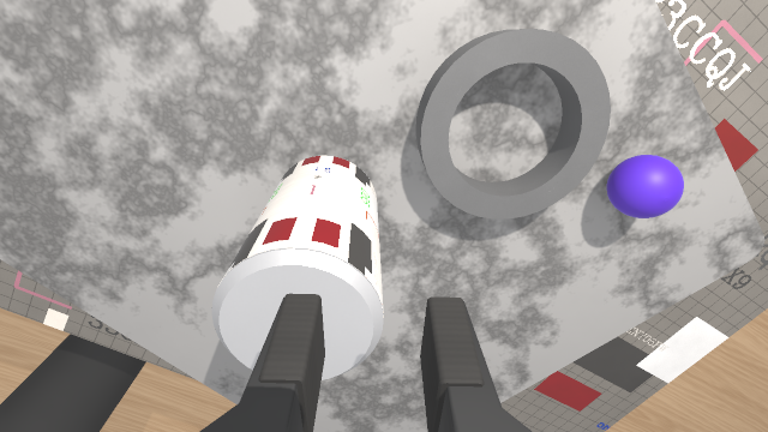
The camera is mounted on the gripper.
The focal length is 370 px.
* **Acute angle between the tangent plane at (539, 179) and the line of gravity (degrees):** 1 degree
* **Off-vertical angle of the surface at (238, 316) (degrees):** 90 degrees
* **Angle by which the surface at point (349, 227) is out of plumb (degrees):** 0 degrees
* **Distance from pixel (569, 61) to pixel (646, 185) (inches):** 3.4 inches
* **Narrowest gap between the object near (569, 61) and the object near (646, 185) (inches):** 0.9 inches
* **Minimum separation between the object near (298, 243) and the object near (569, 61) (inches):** 1.4 inches
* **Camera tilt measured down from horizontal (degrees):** 64 degrees
